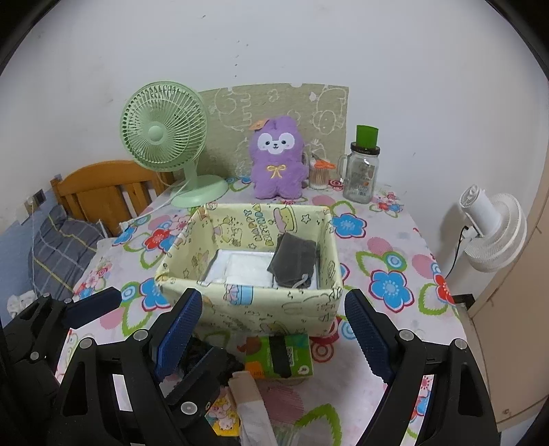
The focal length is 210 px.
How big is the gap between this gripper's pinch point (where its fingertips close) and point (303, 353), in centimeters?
12.2

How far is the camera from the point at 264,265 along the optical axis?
30.4 cm

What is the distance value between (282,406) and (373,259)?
0.902 ft

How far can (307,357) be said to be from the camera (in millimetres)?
198

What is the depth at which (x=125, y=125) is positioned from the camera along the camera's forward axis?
340 millimetres

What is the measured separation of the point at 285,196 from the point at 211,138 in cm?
30.3

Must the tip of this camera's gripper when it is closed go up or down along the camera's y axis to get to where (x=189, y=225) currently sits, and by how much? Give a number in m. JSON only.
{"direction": "up", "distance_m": 0.049}

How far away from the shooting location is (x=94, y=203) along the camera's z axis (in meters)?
0.748

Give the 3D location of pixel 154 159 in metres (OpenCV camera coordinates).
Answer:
(-0.263, -0.168, 0.396)

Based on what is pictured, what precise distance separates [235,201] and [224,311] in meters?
0.359

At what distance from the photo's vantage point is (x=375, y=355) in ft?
0.231

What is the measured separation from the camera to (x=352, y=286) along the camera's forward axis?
0.298 meters

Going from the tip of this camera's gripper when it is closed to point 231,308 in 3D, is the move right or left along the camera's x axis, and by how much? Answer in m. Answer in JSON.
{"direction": "left", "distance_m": 0.042}

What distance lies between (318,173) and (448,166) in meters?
0.468

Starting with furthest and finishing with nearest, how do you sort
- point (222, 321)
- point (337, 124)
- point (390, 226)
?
point (337, 124), point (390, 226), point (222, 321)

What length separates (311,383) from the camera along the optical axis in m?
0.192

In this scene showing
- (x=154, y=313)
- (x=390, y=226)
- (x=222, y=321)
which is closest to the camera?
(x=222, y=321)

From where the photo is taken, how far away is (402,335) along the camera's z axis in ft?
0.224

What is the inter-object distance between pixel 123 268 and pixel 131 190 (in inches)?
19.48

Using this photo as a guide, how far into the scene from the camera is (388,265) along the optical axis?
0.326 meters

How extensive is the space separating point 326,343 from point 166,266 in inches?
8.36

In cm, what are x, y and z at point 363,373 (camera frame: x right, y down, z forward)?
(10.7, 16.3, 19.3)

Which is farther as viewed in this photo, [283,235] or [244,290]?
[283,235]

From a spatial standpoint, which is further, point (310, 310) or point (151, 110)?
point (151, 110)

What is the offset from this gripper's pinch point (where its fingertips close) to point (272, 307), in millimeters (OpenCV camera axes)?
(-1, 34, 66)

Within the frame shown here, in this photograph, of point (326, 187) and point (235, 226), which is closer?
point (235, 226)

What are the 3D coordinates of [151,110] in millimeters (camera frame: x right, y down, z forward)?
(-248, -255, 324)
